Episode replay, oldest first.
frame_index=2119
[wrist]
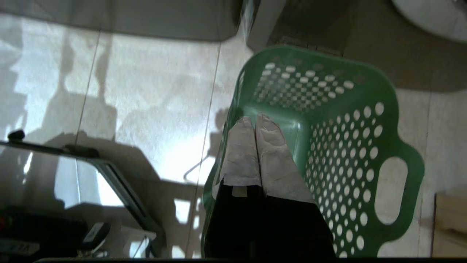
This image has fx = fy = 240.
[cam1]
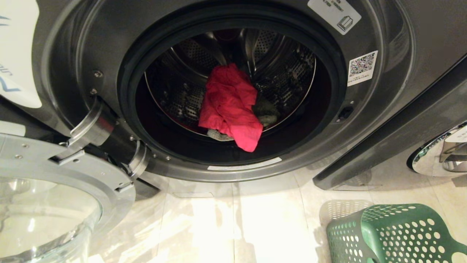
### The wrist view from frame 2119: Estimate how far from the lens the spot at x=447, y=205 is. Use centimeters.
68.2 cm.

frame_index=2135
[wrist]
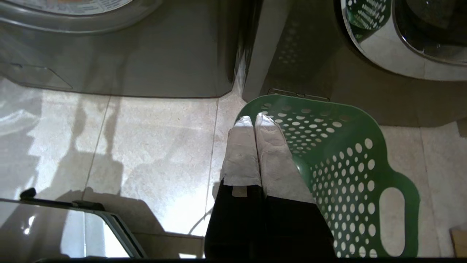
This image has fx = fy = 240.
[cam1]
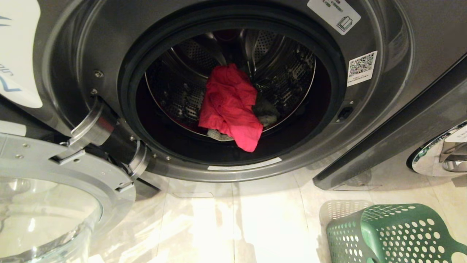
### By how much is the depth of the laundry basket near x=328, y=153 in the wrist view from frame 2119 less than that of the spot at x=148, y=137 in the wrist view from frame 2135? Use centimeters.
14.7 cm.

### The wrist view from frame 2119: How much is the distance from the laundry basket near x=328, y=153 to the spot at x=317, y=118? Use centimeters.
10.3 cm.

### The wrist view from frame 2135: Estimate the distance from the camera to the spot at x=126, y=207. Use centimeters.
64.9 cm.

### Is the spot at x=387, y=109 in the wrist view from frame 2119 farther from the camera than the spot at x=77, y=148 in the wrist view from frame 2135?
No.

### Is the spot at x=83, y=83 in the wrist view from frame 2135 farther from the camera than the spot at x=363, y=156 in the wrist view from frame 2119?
Yes.

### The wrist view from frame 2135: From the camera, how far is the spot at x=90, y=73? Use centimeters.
61.5 cm.

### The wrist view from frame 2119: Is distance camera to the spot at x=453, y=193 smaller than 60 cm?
No.

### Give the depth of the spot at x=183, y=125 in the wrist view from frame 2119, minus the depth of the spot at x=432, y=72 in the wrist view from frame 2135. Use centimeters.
22.3 cm.

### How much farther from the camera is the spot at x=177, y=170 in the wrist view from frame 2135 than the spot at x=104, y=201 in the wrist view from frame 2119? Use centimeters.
28.9 cm.

